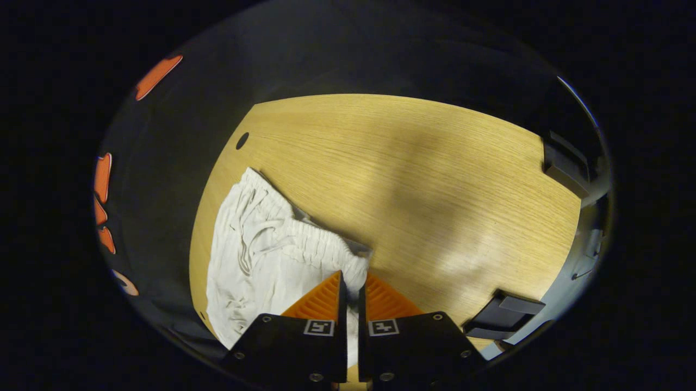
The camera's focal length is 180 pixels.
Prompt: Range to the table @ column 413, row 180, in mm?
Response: 156 millimetres

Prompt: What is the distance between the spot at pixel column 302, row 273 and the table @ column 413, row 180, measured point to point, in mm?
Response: 152 millimetres

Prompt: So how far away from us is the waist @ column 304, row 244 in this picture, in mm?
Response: 165 millimetres

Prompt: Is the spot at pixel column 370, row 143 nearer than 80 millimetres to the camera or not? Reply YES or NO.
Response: NO

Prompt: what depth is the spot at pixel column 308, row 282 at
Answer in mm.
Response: 151 millimetres

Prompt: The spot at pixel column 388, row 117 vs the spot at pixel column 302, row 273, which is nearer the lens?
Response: The spot at pixel column 302, row 273

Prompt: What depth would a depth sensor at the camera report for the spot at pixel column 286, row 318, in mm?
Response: 65 millimetres

